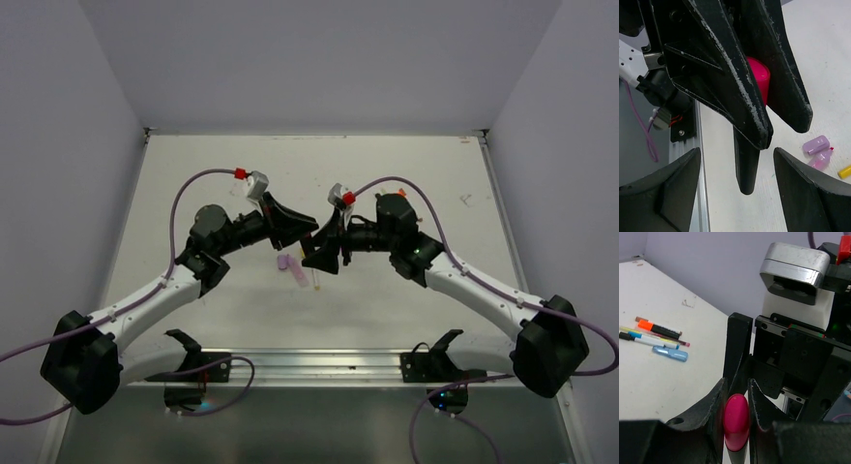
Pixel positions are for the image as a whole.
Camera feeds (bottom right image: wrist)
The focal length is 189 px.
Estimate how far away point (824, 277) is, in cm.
12.1
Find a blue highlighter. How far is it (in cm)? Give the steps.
Pixel: (671, 353)
Edge pixels: (653, 348), (687, 357)
Span in the image = √((687 - 653)² + (357 - 348)²) = 35 px
Real span ≈ 8.3 cm
Distance = focal length · real span / span in the image = 189 · 8.3 / 35 = 44.8 cm
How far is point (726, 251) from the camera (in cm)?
67.6
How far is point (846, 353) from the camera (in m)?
0.14
